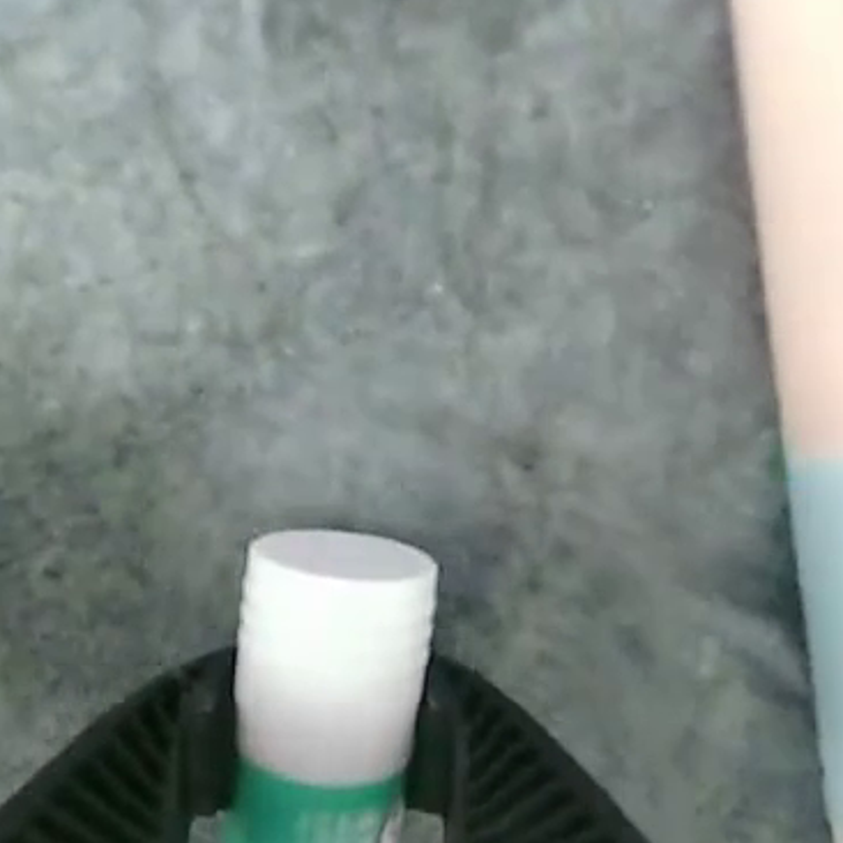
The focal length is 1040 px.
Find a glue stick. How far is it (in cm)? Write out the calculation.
Position in the image: (335, 604)
Edges: (236, 796), (401, 815)
Apparent size = √((401 - 236)² + (815 - 796)²) = 166 px
Physical size ≈ 1.8 cm
Depth = focal length × physical size / apparent size = 1040 × 1.8 / 166 = 11.3 cm
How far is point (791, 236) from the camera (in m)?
0.106
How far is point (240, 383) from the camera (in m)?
0.118
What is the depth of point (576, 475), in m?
0.120
